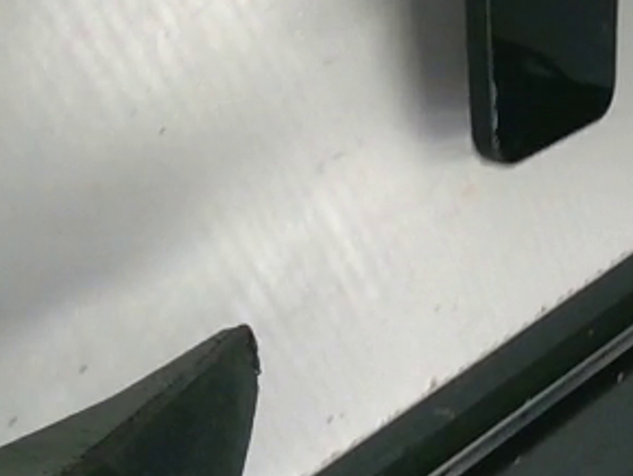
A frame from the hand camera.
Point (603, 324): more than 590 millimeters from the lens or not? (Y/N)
N
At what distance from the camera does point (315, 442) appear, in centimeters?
The depth is 25.0 centimeters.
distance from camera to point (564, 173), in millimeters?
Maybe 267 millimeters.
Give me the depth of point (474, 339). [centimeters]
Depth: 26.6 centimeters.
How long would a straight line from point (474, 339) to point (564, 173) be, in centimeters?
They're about 6.1 centimeters apart.
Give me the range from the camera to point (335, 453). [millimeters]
Somewhere near 254 millimeters.
